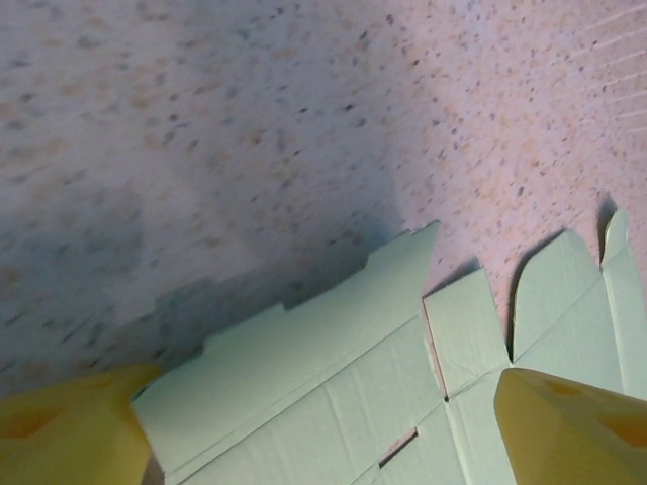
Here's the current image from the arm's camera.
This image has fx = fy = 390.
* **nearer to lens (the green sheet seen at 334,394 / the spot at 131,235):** The spot at 131,235
